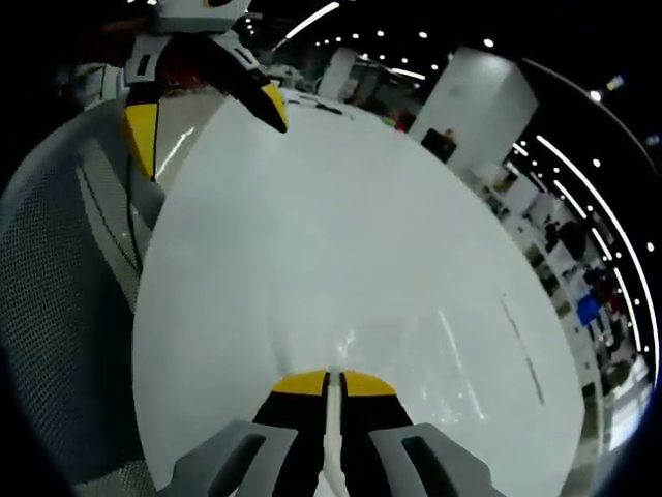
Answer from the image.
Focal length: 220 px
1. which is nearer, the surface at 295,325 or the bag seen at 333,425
The bag seen at 333,425.
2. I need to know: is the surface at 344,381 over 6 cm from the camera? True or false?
True.
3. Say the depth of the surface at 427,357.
21.4 cm.
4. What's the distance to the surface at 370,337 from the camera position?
20.7 cm.
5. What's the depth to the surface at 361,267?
26.6 cm.
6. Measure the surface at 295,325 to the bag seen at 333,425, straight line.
9.4 cm.
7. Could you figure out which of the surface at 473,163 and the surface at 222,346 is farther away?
The surface at 473,163.
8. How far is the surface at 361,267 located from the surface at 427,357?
13.4 cm.
